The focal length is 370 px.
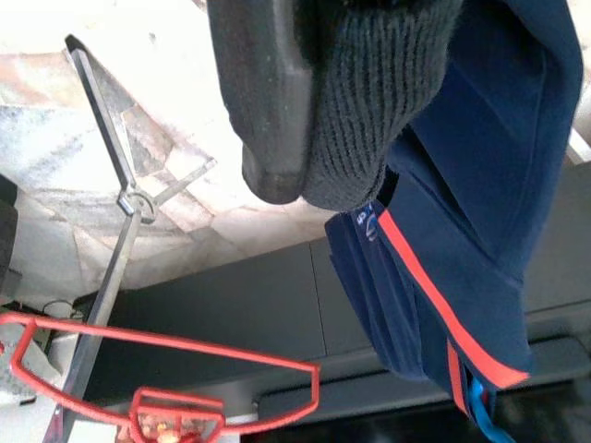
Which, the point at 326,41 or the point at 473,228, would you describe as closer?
the point at 326,41

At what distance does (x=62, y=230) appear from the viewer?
120.2 cm

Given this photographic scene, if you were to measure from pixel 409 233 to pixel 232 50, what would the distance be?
7.85 inches

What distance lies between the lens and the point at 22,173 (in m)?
0.997

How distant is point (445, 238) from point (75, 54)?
80.7cm

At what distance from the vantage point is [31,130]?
2.943 ft

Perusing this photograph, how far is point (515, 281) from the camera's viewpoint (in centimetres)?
17.8

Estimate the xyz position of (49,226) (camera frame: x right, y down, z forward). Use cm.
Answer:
(-78.9, -0.6, 118.2)

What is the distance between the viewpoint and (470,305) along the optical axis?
20.3 cm

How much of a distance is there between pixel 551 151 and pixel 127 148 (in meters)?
0.991

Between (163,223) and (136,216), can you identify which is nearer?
(136,216)

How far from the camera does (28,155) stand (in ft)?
3.124

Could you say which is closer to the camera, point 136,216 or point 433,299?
point 433,299

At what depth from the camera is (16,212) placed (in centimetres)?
98.2

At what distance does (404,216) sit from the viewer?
0.828 ft

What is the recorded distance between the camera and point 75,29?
0.722 m

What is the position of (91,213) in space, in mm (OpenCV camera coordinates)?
(-635, -46, 1154)

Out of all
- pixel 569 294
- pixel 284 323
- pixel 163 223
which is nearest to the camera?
pixel 569 294

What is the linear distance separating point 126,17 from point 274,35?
0.815 meters

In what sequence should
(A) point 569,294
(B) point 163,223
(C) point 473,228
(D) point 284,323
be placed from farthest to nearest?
1. (B) point 163,223
2. (D) point 284,323
3. (A) point 569,294
4. (C) point 473,228

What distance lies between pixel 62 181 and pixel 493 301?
1144 millimetres

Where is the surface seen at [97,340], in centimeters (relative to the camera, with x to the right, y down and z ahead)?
(-30.3, 17.2, 56.5)
